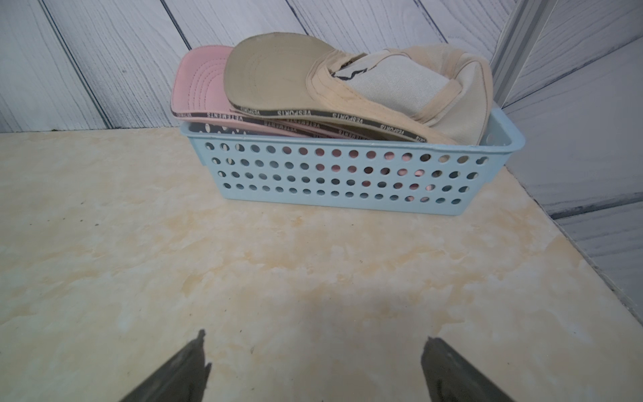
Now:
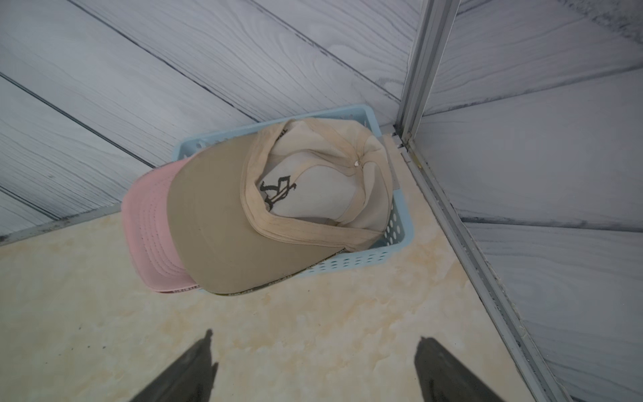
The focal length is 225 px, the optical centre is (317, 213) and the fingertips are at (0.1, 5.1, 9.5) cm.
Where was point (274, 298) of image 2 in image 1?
[307, 223]
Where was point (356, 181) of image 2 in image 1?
[449, 78]
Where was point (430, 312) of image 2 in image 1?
[526, 283]
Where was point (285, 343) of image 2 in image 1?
[311, 271]
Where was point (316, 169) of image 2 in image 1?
[400, 58]
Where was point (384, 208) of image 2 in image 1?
[478, 123]
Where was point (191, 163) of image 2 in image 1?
[264, 39]
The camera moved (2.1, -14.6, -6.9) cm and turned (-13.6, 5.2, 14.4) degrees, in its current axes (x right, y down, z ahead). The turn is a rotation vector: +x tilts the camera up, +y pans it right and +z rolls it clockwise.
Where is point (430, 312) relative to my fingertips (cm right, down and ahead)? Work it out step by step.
Same point in image 1: (526, 283)
Lens distortion: small
Corrected for the turn = (526, 283) rotated by (13.6, -5.2, -14.4) degrees = (491, 179)
Disparity in y = 179 - 312 = -133 px
Pixels from centre = 179 - 213 = -34 px
Depth = (focal length * move down - pixels from centre * move ahead) / disparity = (225 * (-14.6) - (-34) * (-6.9)) / (-133) = (-3285 - 234.6) / (-133) = -3519.6 / (-133) = 26.5 cm
Right of the camera: about 13.3 cm
Down from the camera: about 10.8 cm
Offset = (right, down, depth) - fingertips = (13.3, 10.8, 26.5) - (0.1, 5.1, 9.5) = (13.2, 5.7, 17.0) cm
If I closed now, would that point be between the fingertips? no
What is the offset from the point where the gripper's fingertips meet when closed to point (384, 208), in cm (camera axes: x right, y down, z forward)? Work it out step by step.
Same point in image 1: (478, 123)
Lens distortion: small
Corrected for the turn = (478, 123) rotated by (13.6, -5.2, -14.4) degrees = (435, 21)
Disparity in y = 21 - 208 = -187 px
Pixels from centre = 21 - 213 = -192 px
Depth = (focal length * move down - pixels from centre * move ahead) / disparity = (225 * (-14.6) - (-192) * (-6.9)) / (-187) = (-3285 - 1324.8) / (-187) = -4609.8 / (-187) = 24.7 cm
Right of the camera = (x - centre x) * depth / focal length = (384 - 317) * 24.7 / 225 = 7.4 cm
Down from the camera = (y - centre y) * depth / focal length = (208 - 213) * 24.7 / 225 = -0.5 cm
Offset = (right, down, depth) - fingertips = (7.4, -0.5, 24.7) - (0.1, 5.1, 9.5) = (7.3, -5.6, 15.2) cm
If I closed now, would that point be between the fingertips? no
